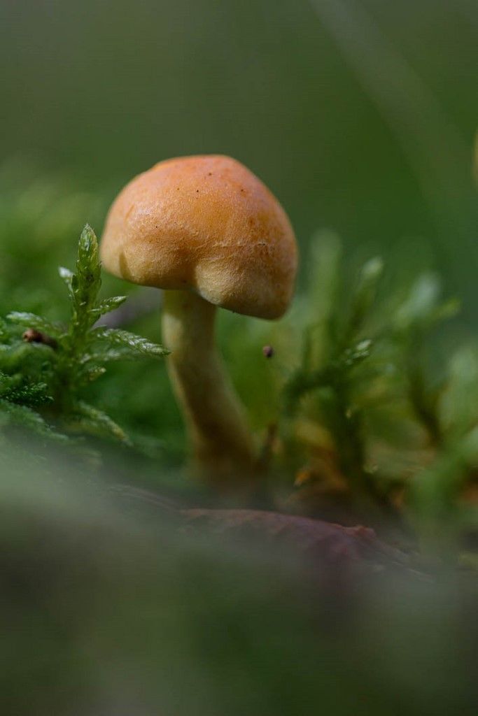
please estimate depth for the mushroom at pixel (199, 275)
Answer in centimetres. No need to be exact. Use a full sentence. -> From the viewpoint of this photo, the mushroom at pixel (199, 275) is 9 cm away.
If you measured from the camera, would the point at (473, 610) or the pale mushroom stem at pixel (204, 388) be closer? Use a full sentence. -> Of the point at (473, 610) and the pale mushroom stem at pixel (204, 388), the one in front from the camera's view is the point at (473, 610).
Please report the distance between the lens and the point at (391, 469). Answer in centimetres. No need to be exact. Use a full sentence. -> From where the picture was taken, the point at (391, 469) is about 11 cm away.
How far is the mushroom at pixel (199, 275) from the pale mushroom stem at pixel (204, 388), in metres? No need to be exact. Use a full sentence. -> A straight line from the mushroom at pixel (199, 275) to the pale mushroom stem at pixel (204, 388) would be 0.02 m long.
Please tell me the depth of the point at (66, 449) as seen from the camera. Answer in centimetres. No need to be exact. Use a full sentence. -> Seen from the camera, the point at (66, 449) lies at a depth of 8 cm.
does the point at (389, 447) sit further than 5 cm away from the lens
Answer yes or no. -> yes
